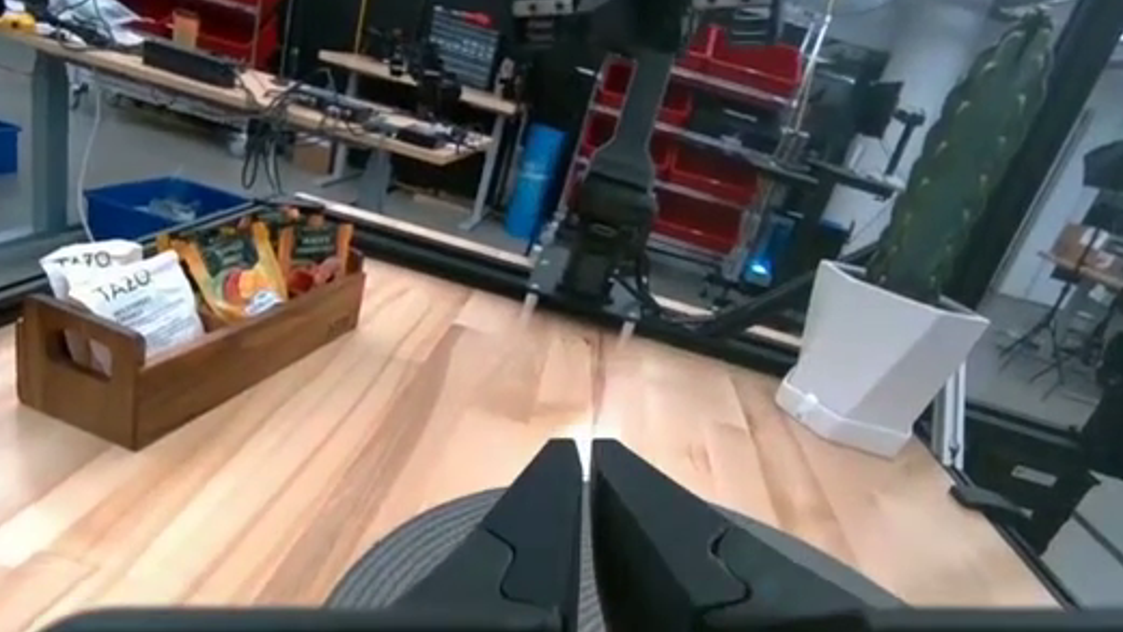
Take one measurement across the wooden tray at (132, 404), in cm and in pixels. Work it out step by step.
Actual size ≈ 20.7 cm
Edge pixels: (18, 380), (333, 340)
Size in the image = √((333 - 18)² + (380 - 340)²) = 318 px
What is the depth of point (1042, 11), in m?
0.52
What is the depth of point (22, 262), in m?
2.49
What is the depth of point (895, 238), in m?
0.60
